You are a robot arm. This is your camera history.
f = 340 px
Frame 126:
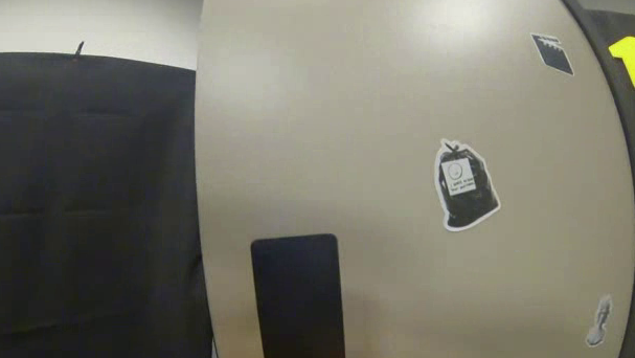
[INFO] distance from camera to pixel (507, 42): 160 mm
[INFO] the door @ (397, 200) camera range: 156 mm
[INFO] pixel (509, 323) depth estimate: 129 mm
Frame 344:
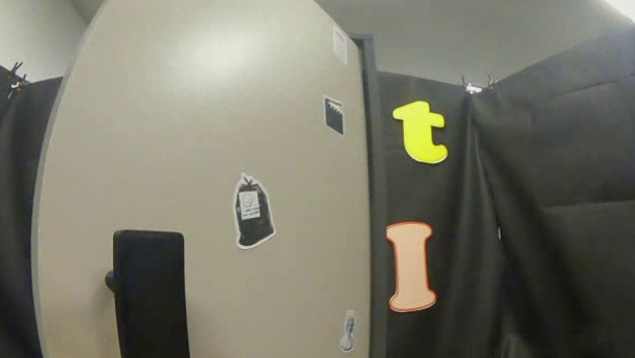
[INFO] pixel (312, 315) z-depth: 262 mm
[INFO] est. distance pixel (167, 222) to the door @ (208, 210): 31 mm
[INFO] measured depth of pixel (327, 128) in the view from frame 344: 342 mm
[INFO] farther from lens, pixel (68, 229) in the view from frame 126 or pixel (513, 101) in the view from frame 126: Pixel (68, 229) in the view from frame 126
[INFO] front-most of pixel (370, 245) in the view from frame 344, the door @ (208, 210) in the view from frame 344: The door @ (208, 210) in the view from frame 344
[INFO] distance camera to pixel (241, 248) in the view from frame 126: 166 mm
